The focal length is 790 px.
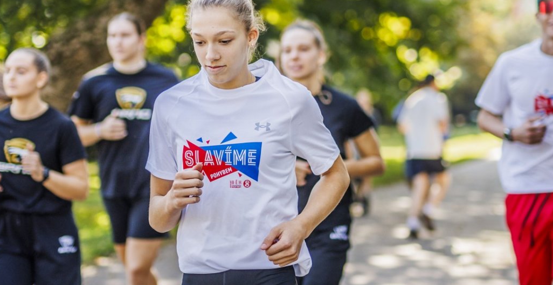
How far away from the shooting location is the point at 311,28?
4806 mm

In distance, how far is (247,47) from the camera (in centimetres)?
302

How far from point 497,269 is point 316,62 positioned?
202 inches

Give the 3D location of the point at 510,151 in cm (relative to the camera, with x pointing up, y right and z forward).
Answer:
(-6, 147, 497)

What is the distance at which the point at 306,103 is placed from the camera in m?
3.03

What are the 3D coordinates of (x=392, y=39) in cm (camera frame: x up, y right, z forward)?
(273, 307, 2108)

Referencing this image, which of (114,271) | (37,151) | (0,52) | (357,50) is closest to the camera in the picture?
(37,151)

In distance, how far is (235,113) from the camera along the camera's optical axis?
2.95 meters

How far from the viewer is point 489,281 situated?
8.30 meters

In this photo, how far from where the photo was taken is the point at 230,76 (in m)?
2.94

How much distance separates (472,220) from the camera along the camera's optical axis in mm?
12921

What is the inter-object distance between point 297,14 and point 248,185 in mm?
15336

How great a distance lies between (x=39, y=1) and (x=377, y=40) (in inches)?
375

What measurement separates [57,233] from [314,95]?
169cm

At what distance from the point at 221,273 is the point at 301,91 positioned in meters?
0.75

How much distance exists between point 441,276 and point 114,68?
4522 millimetres

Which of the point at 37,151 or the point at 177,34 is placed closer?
the point at 37,151

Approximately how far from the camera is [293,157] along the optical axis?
3023 mm

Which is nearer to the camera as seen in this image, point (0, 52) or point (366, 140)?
point (366, 140)

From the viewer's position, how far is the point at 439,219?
1299cm

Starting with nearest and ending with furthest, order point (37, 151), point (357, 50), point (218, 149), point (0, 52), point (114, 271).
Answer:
point (218, 149), point (37, 151), point (114, 271), point (0, 52), point (357, 50)

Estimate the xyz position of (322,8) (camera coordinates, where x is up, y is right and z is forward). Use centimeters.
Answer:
(338, 115, 2001)

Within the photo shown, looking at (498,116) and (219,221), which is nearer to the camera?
(219,221)
